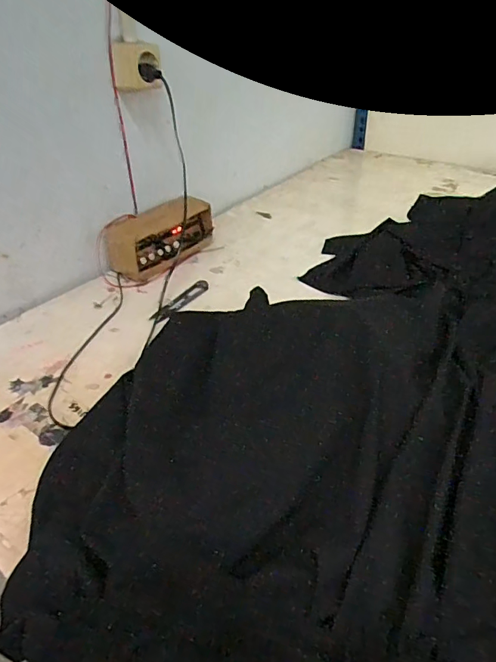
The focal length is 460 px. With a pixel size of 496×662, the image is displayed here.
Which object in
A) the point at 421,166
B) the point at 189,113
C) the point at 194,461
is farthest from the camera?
the point at 421,166

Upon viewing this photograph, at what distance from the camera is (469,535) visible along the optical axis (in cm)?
33.7

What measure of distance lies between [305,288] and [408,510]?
1.314 ft

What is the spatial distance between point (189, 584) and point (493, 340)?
1.338ft

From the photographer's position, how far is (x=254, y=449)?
40.5 cm

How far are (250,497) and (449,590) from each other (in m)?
0.157

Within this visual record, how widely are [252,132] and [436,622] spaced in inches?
36.32

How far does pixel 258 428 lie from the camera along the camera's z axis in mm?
418

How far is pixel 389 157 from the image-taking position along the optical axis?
1187 mm

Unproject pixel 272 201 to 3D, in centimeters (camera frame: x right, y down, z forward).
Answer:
(5.3, -27.6, 98.2)

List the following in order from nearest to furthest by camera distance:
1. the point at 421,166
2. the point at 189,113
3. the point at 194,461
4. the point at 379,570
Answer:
1. the point at 379,570
2. the point at 194,461
3. the point at 189,113
4. the point at 421,166

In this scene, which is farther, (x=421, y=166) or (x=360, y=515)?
(x=421, y=166)

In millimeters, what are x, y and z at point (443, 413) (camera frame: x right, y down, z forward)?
(180, 76, 423)

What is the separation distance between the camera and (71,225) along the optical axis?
2.280 feet

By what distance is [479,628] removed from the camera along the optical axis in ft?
0.968

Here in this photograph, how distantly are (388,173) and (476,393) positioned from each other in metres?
0.778

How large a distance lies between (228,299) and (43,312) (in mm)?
268

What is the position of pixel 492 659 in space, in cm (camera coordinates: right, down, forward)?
(15.0, 20.2, 28.2)

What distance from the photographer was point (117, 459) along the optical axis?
41.0cm

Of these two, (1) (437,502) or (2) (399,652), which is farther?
(1) (437,502)

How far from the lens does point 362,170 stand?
1122 millimetres

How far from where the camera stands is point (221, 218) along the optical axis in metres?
0.913

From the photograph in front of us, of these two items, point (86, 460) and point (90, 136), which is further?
point (90, 136)
